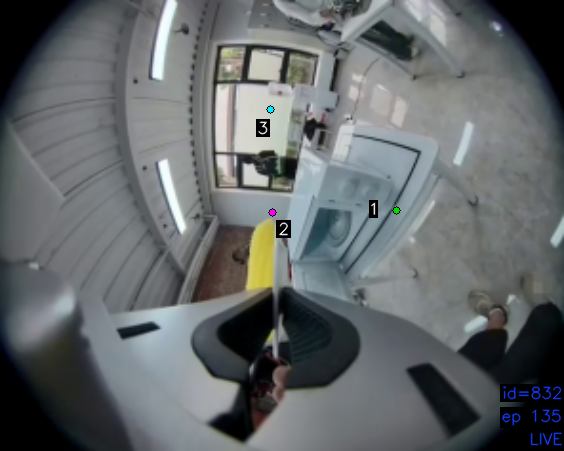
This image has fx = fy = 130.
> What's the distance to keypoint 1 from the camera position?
About 0.34 metres
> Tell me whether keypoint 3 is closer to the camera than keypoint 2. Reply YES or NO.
YES
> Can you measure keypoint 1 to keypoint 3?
About 3.37 metres
